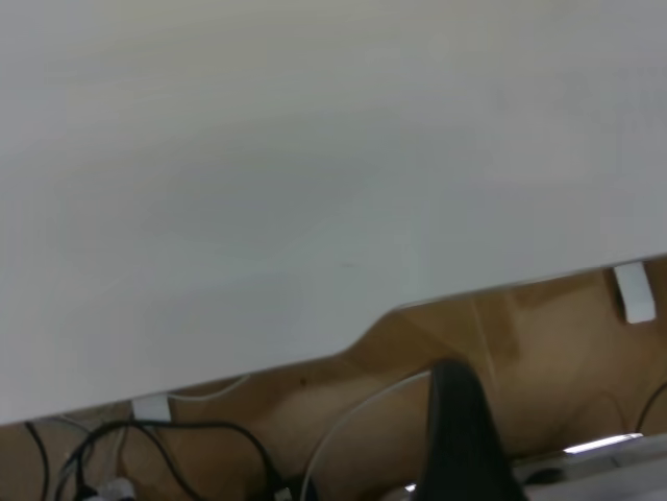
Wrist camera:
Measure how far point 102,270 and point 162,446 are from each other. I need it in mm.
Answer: Approximately 713 mm.
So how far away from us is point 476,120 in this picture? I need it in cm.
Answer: Approximately 49.7 cm.
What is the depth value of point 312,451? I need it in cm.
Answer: Approximately 106.9 cm.
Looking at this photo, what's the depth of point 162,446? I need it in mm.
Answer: Approximately 1074 mm.
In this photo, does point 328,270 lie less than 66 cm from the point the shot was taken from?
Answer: Yes.
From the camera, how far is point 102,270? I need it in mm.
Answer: Approximately 443 mm.
